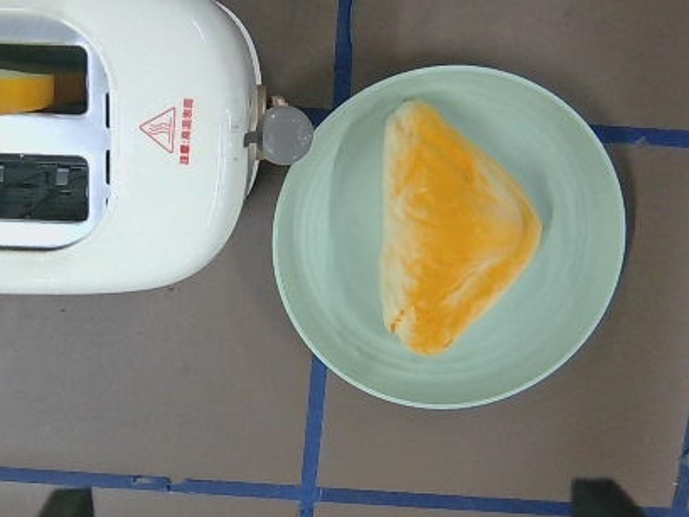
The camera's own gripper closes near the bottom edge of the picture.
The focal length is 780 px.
Operator: For a straight-on approach to the knob at (287, 127), what lateral and vertical repositioning does the gripper need first?
Robot: 0.005 m left, 0.076 m up.
Operator: What advance is still needed to bring the fingertips level with the knob at (287, 127)?
Robot: Around 0.170 m.
